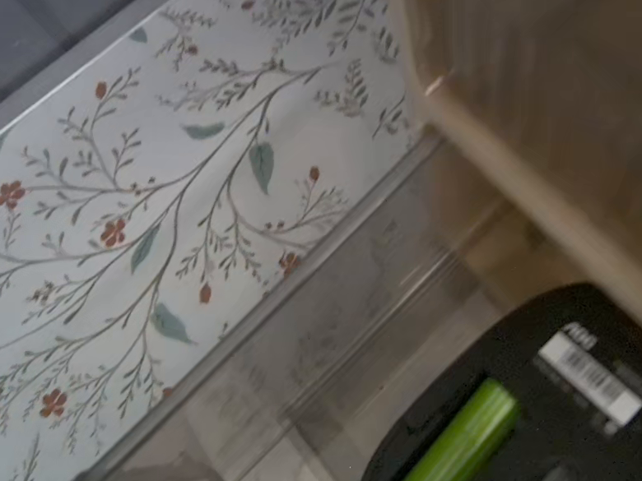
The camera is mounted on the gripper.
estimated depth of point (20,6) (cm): 38
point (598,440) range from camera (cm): 13
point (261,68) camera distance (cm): 34
